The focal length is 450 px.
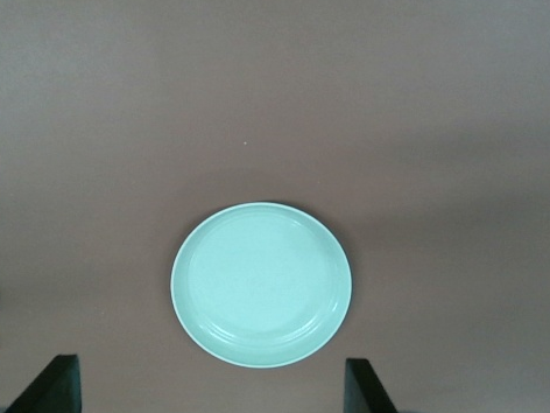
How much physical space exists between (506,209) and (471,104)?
0.402ft

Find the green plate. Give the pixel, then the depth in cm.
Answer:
(260, 285), 51.5 cm

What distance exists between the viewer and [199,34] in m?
0.441

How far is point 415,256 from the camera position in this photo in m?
0.514

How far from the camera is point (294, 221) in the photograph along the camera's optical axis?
491 millimetres

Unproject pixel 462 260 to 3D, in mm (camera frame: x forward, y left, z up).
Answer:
(517, -208, -61)

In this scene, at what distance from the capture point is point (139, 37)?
0.440 metres

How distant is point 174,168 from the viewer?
1.567 ft

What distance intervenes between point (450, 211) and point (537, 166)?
0.100 meters

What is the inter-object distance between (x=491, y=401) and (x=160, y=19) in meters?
0.585

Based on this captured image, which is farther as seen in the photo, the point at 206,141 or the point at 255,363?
the point at 255,363

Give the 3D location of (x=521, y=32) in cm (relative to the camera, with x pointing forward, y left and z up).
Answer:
(45.3, -24.1, 17.1)

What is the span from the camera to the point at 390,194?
0.493 m

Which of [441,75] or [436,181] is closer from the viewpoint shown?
[441,75]

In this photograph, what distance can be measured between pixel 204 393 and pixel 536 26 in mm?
544

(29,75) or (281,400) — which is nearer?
(29,75)

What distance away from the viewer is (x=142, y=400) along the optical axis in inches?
21.97

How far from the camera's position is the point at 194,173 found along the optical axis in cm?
48.0
